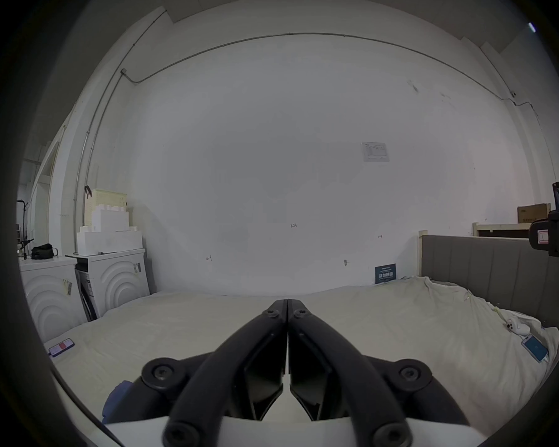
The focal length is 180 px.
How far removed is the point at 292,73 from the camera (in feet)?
4.005

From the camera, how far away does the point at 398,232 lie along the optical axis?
1.109 m

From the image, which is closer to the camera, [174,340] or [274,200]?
[174,340]

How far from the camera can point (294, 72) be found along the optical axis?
1.219 m

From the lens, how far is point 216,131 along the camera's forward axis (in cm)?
126.9

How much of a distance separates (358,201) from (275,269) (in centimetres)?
74.9

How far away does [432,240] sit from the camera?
85.8 cm

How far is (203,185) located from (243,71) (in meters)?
1.192

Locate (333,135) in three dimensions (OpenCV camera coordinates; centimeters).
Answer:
(40.2, -66.5, 117.7)

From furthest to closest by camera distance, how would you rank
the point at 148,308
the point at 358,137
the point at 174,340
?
the point at 358,137 → the point at 148,308 → the point at 174,340

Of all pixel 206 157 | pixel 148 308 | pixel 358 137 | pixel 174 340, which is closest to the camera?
pixel 174 340

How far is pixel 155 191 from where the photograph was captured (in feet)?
4.319

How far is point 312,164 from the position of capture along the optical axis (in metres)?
1.188

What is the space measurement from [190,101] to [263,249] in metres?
1.567

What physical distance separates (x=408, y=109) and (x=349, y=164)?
3.060 ft

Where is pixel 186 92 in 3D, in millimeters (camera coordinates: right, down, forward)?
(-971, -1345, 1329)

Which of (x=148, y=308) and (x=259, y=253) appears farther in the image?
(x=259, y=253)

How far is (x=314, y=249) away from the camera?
3.830 ft

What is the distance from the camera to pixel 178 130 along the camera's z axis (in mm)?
1312

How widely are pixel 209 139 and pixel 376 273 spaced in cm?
165.4

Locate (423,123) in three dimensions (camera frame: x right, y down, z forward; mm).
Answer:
(1315, -931, 1094)

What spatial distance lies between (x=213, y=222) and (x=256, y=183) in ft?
1.386

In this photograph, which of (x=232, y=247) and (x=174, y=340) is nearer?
(x=174, y=340)
